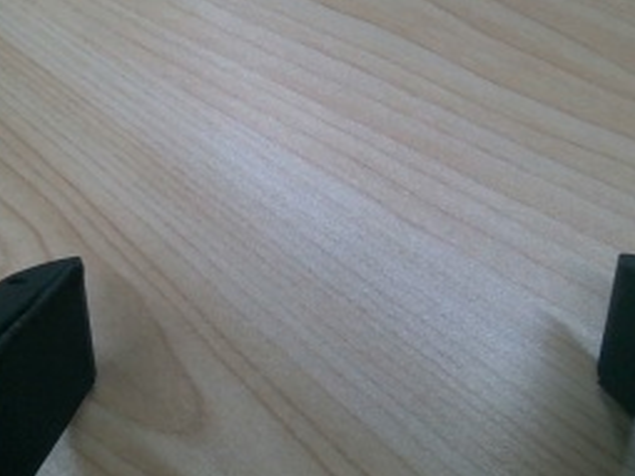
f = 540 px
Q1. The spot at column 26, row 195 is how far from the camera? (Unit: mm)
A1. Approximately 111mm

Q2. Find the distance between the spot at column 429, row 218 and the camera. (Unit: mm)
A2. Approximately 112mm

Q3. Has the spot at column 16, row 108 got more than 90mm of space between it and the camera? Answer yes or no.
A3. Yes

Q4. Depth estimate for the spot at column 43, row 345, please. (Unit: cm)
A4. Approximately 6.8cm

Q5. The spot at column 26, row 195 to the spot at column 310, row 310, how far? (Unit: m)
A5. Approximately 0.065m

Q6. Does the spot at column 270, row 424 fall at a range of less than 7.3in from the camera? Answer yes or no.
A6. Yes

